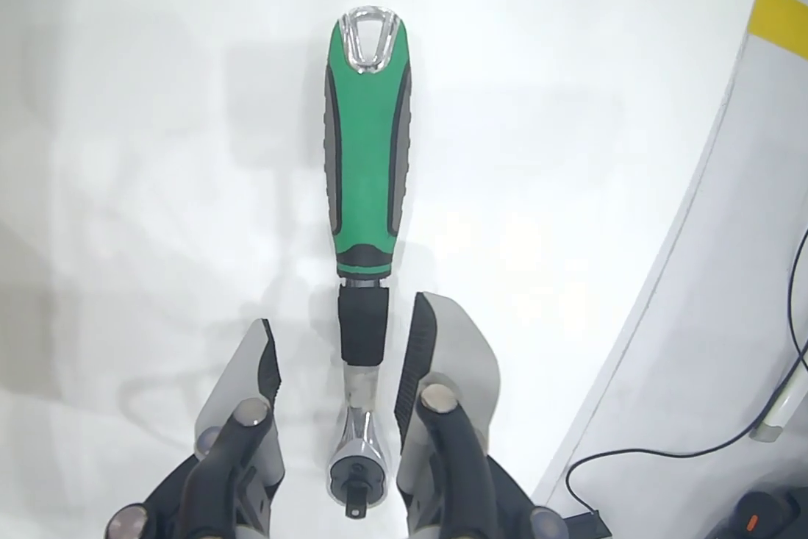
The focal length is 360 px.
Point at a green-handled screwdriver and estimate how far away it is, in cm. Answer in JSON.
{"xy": [366, 86], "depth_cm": 10.6}
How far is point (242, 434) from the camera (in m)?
0.082
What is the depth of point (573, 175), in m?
0.134
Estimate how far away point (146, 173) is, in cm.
14.4
